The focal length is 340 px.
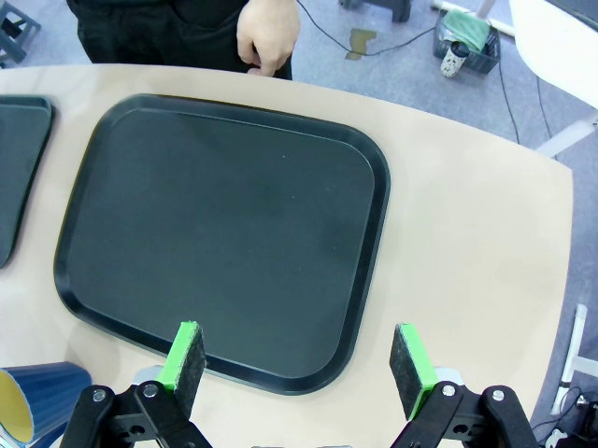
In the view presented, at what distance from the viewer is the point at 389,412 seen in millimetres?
297

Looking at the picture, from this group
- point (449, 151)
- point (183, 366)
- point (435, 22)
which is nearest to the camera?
point (183, 366)

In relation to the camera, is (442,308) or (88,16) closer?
(442,308)

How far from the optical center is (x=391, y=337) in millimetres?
309

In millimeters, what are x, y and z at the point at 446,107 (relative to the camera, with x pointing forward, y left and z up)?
(1266, -616, 525)

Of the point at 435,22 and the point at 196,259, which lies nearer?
the point at 196,259

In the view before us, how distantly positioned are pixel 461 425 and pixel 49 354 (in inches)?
17.64

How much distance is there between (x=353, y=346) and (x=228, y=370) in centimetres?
12.1

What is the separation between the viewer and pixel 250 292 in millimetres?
318

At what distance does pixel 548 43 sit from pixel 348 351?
1.745 feet

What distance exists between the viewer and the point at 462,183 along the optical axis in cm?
32.7

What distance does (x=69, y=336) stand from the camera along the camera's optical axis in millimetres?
325

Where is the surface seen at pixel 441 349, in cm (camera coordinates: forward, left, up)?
(30.3, -14.1, -11.7)

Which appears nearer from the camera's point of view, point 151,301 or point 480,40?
point 151,301

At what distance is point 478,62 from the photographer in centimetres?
121.6

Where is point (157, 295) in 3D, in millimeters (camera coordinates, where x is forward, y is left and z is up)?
(323, 146, -65)

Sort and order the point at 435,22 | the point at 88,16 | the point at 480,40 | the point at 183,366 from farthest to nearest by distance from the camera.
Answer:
the point at 435,22, the point at 480,40, the point at 88,16, the point at 183,366

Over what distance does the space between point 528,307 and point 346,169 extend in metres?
0.251

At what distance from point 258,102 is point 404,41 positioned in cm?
133.1

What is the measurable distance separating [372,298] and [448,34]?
1.424 m

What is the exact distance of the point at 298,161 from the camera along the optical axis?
0.334 meters

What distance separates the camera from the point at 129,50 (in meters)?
0.441

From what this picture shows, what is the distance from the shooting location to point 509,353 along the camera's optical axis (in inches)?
11.70
